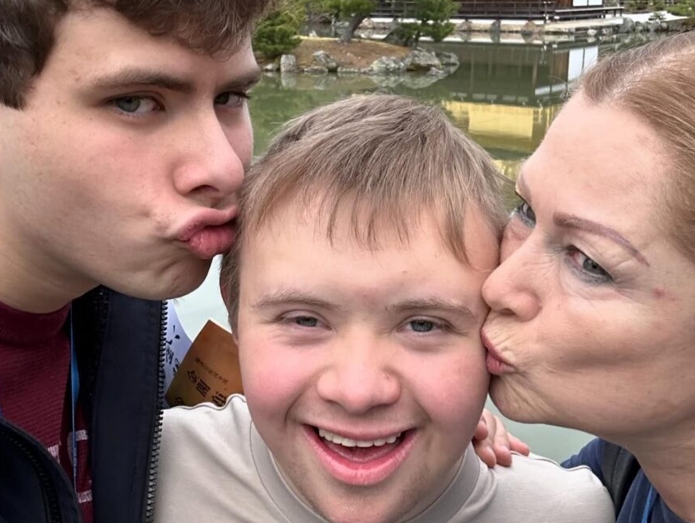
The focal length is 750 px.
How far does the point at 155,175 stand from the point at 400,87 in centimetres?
1473

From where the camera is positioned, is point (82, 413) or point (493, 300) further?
point (82, 413)

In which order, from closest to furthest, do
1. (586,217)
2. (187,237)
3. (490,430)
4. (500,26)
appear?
(586,217), (187,237), (490,430), (500,26)

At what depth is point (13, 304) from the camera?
4.28ft

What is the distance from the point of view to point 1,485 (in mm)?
1161

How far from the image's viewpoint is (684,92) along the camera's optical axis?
0.98 m

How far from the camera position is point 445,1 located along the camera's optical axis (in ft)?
62.0

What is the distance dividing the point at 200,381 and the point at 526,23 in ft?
73.2

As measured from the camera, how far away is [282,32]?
50.4ft

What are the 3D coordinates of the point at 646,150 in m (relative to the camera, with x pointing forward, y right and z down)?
(0.96, 0.39, -0.14)

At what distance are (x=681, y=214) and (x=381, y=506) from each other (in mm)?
607

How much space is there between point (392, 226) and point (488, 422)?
56cm

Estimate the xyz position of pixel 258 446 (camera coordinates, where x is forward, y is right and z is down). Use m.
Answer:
(1.34, -0.16, 0.33)

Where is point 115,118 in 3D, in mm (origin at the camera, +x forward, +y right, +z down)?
(1124, -348, -215)

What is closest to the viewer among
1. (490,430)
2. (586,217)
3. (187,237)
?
(586,217)

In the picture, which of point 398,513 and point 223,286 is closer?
point 398,513

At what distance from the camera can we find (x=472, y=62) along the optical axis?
18.5 metres

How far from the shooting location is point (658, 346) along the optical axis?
3.25ft

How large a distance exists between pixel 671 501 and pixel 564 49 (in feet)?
67.6

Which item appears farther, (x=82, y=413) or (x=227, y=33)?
(x=82, y=413)

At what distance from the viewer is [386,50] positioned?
60.5 ft

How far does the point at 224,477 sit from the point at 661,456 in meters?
0.74

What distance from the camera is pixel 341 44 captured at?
18.4 metres
